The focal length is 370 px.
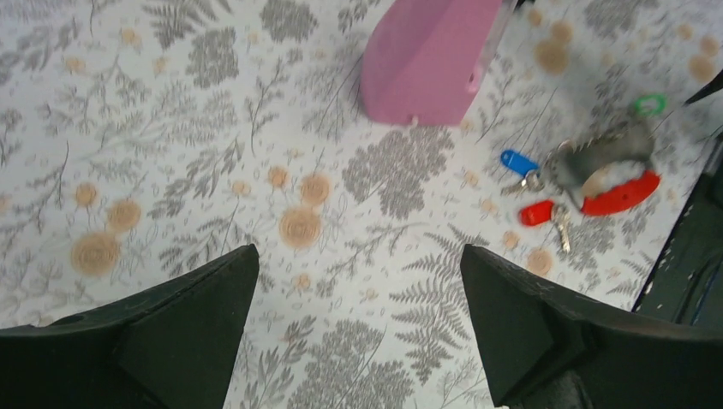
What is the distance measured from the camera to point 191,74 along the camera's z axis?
1.231 ft

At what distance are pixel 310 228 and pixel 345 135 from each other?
0.341ft

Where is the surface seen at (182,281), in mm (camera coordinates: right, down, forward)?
(-50, 21, 102)

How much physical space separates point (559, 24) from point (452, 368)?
0.434 meters

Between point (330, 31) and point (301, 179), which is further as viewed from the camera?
point (330, 31)

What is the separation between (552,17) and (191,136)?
0.455 meters

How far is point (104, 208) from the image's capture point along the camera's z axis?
0.336 m

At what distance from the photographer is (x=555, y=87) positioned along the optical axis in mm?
441

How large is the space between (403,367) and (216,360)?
27.4cm

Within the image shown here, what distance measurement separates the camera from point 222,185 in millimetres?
357

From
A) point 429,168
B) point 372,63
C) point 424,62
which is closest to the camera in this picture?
point 424,62

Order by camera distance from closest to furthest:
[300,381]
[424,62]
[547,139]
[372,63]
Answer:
[424,62] → [300,381] → [372,63] → [547,139]

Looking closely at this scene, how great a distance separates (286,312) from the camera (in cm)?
34.1

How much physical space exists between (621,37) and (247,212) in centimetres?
51.4

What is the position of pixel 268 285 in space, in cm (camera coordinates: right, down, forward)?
(-8.7, 7.6, 34.4)

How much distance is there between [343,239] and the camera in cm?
36.4

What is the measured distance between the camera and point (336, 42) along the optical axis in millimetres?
408

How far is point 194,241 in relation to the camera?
342 mm

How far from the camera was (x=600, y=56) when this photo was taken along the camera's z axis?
462mm

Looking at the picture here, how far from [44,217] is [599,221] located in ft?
1.835

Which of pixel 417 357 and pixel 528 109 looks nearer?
pixel 417 357

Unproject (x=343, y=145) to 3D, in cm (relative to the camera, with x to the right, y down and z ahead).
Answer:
(-1.9, -6.2, 38.4)
